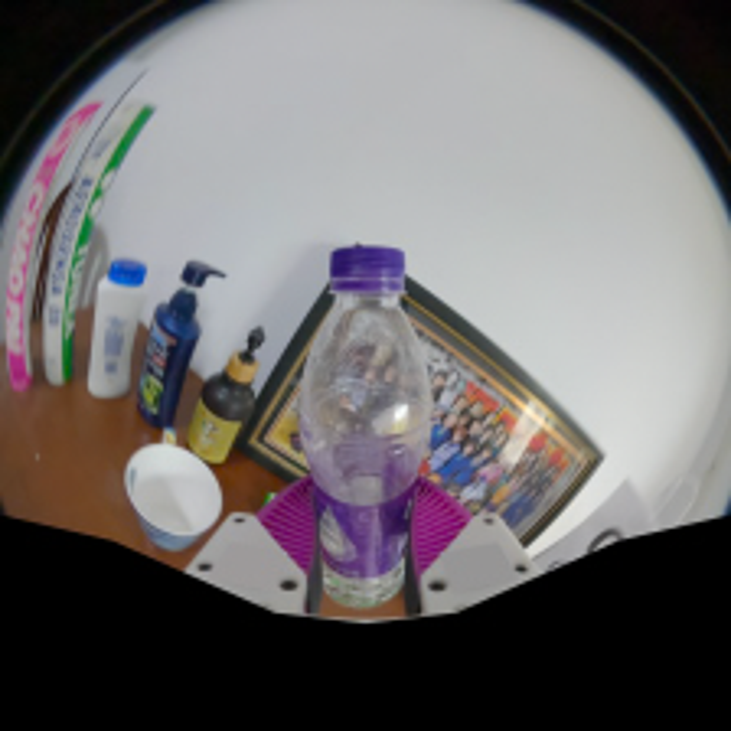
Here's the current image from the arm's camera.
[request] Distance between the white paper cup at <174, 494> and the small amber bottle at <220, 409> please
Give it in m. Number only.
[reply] 0.117
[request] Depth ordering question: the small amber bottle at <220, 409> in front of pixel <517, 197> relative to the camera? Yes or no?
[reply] Yes.
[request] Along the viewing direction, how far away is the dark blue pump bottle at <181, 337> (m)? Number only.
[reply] 0.271
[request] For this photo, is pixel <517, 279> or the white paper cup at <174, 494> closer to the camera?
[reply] white paper cup at <174, 494>
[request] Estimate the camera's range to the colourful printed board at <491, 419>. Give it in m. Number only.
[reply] 0.399
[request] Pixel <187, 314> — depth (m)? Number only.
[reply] 0.280
